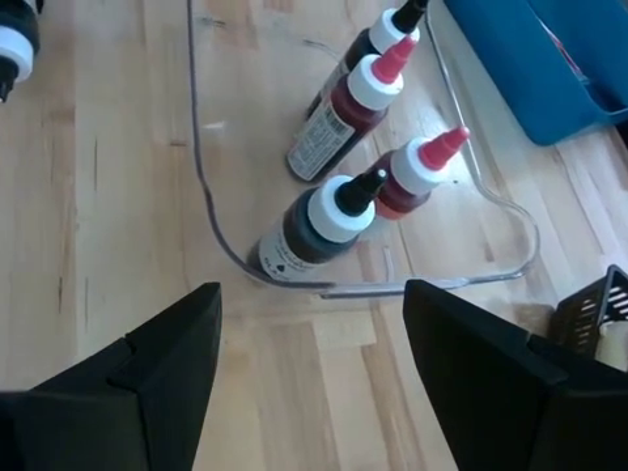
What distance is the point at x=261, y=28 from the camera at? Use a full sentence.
The point at x=261, y=28 has a depth from the camera of 13.7 inches.

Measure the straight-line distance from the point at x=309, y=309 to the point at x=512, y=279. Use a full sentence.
The 3D distance between the point at x=309, y=309 and the point at x=512, y=279 comes to 7.4 inches.

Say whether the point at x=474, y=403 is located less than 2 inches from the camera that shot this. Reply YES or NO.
NO.

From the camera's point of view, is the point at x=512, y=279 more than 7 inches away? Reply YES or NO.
YES.

